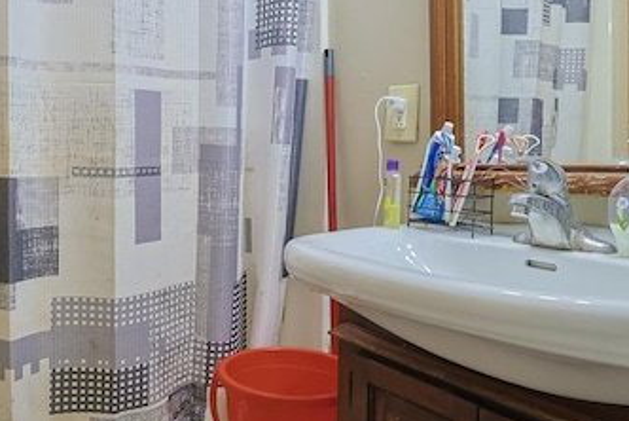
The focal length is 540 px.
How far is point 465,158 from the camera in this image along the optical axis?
1239 mm

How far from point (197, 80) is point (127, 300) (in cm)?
54

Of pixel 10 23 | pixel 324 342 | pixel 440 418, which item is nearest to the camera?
pixel 440 418

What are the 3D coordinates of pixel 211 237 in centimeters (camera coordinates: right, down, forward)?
(-26, 7, 133)

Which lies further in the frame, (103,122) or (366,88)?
(366,88)

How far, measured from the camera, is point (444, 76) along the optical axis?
124 centimetres

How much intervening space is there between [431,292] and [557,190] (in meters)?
0.44

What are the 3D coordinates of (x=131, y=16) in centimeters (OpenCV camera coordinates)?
(-41, -43, 113)

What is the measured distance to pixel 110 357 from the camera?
3.78 ft

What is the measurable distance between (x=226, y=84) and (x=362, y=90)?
364mm

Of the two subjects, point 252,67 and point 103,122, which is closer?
point 103,122

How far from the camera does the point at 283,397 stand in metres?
1.06

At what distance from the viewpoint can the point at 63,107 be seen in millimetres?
1066

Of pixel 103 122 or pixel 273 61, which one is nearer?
pixel 103 122

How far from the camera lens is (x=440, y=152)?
116 cm

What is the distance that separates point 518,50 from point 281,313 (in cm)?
85

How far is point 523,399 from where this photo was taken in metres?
0.70

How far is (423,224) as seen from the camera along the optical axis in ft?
3.77

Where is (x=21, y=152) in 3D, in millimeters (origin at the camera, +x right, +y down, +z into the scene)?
(-597, -117, 1005)

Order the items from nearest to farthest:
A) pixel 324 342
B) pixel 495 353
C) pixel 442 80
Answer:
pixel 495 353 → pixel 442 80 → pixel 324 342

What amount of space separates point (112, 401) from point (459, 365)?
78cm

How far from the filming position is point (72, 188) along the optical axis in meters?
1.09

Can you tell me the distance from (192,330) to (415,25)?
91cm
